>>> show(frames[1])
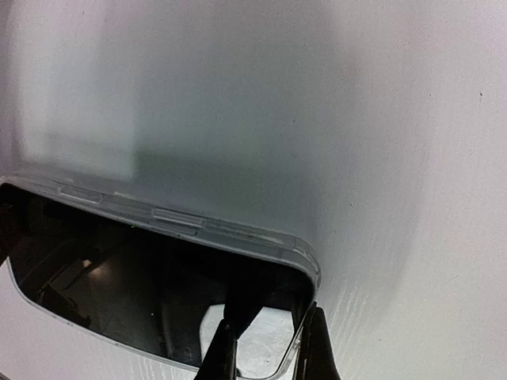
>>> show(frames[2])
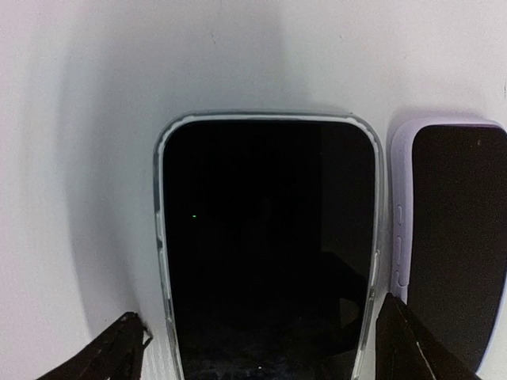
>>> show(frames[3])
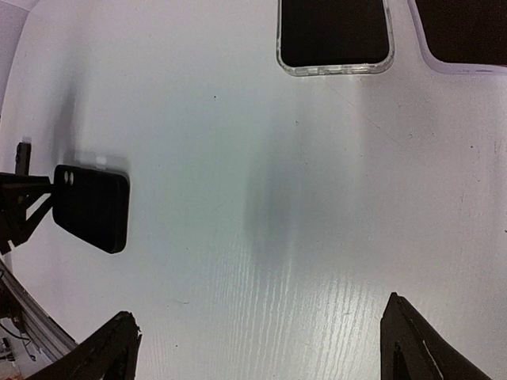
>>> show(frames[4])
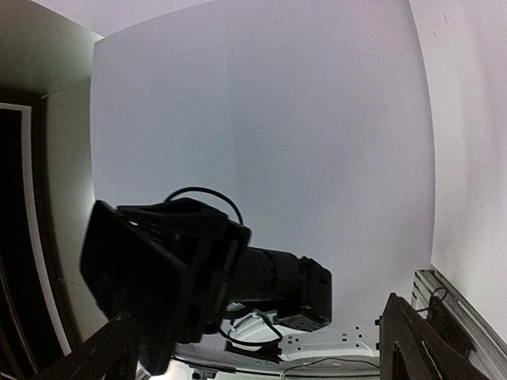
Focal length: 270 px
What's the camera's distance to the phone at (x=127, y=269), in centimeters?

14.9 centimetres

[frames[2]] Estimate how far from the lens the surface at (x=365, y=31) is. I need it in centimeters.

9.7 centimetres

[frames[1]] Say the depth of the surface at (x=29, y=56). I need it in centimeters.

6.4 centimetres

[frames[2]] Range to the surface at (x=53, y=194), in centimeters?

9.1 centimetres

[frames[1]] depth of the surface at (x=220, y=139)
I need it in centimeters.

6.9 centimetres

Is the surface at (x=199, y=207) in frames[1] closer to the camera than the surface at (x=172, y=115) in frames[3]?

yes

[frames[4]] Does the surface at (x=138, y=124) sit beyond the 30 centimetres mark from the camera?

yes

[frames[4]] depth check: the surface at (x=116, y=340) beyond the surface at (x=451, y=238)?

no

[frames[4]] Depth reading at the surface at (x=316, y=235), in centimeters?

62.8 centimetres

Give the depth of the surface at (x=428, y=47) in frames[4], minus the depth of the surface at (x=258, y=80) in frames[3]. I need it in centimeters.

27.9 centimetres

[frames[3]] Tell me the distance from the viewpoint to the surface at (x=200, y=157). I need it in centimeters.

19.8 centimetres

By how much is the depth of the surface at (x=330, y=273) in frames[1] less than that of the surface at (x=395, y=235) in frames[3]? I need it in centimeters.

6.2 centimetres

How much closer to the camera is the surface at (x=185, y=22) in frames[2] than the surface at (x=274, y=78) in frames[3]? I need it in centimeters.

8.1 centimetres

